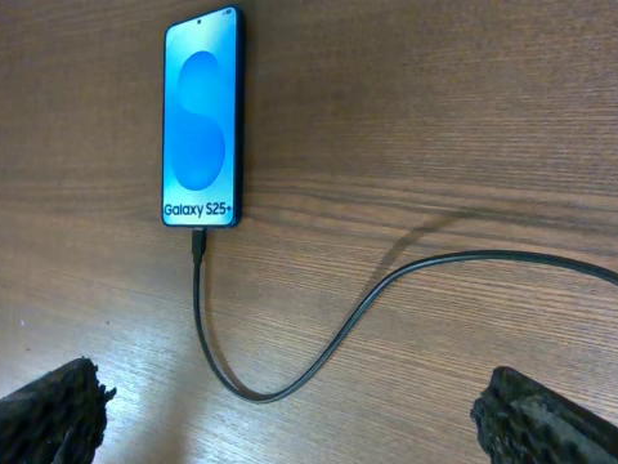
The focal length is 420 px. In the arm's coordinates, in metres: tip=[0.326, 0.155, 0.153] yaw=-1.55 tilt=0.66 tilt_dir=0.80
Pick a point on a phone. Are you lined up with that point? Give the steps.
Phone: pixel (201, 193)
Going straight down, the gripper lands at: (435, 299)
Offset right in the image ~ -0.166 m
Offset up in the image ~ 0.067 m
Image right, in the arm's axes = (cos(yaw), sin(yaw)) = (cos(-1.55), sin(-1.55)) = (0.021, -1.000)
Image up, in the arm's axes = (-sin(yaw), cos(yaw)) = (1.000, 0.021)
Move = offset right * image right + offset up * image up = -0.166 * (0.021, -1.000) + 0.067 * (1.000, 0.021) = (0.064, 0.167) m
Goal = tip + move = (0.326, 0.155) + (0.064, 0.167) = (0.390, 0.322) m
Length of the move = sqrt(0.064**2 + 0.167**2) = 0.179 m
Lined up (within 0.02 m)? 0.179 >= 0.02, so no
